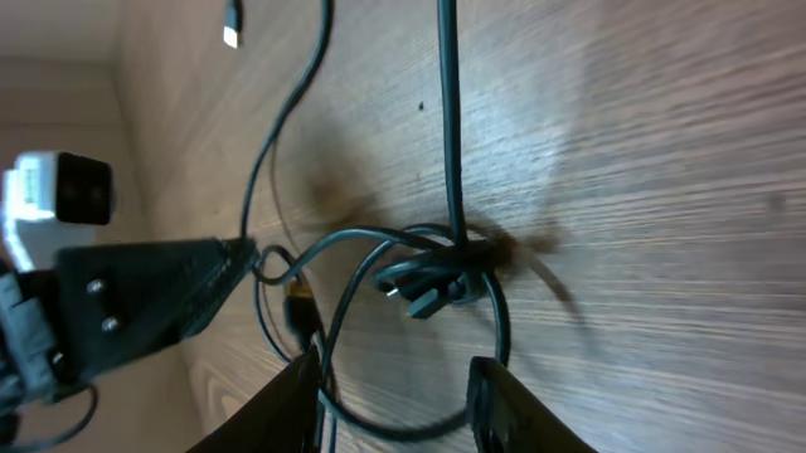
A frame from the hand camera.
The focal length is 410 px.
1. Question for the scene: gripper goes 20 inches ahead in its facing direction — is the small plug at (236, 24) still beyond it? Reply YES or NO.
NO
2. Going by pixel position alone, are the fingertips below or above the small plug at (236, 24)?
below
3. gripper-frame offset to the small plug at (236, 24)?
left 132 millimetres, up 83 millimetres, forward 287 millimetres
